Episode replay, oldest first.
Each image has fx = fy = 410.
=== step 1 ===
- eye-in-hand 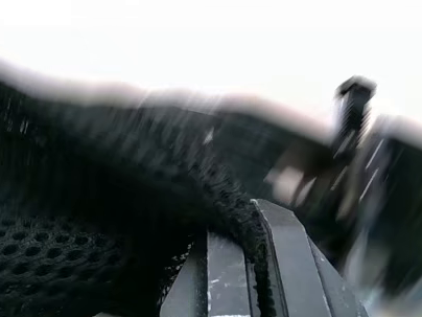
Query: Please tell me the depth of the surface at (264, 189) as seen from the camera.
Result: That's 13.1 centimeters.
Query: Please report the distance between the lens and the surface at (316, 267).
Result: Its depth is about 6.6 centimeters.
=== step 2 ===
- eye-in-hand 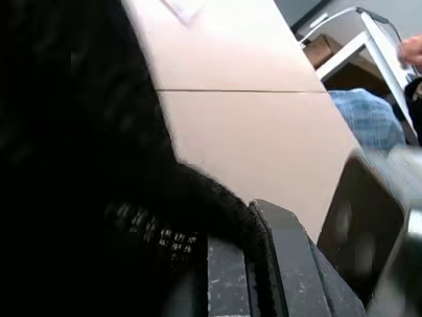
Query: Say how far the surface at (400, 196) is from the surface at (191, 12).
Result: ~40.9 centimeters
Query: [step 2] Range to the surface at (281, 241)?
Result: Depth: 7.1 centimeters.
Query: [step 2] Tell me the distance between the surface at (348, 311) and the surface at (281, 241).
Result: Around 1.5 centimeters.
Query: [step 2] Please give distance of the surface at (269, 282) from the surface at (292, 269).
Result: 0.5 centimeters
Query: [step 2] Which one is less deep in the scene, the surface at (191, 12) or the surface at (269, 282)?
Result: That's the surface at (269, 282).
